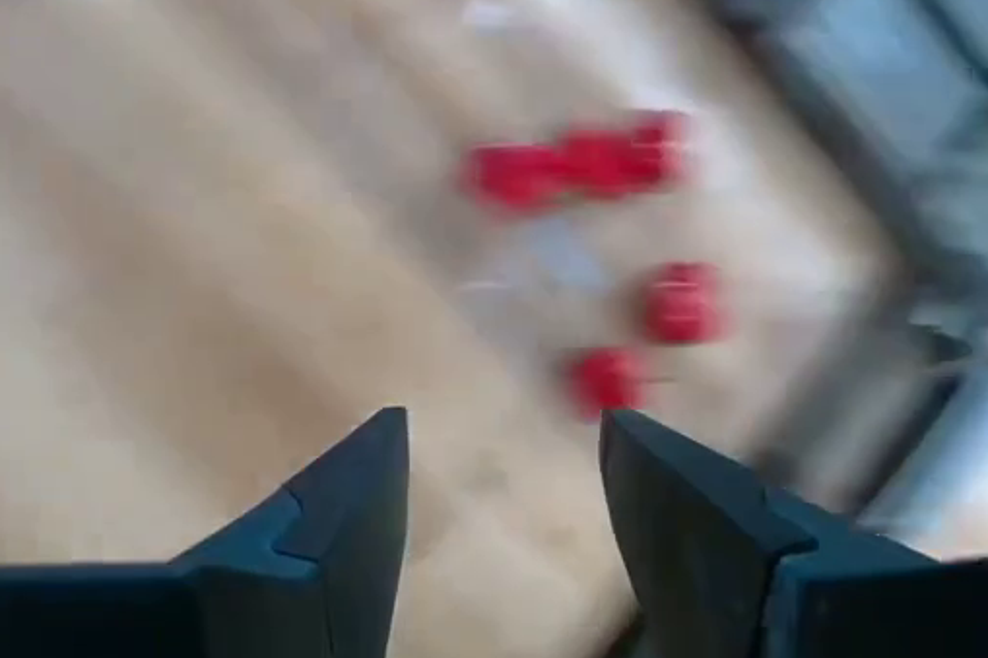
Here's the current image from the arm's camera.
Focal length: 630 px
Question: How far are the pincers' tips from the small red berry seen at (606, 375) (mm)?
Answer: 183

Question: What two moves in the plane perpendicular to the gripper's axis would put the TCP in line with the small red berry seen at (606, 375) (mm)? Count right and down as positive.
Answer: [57, 64]

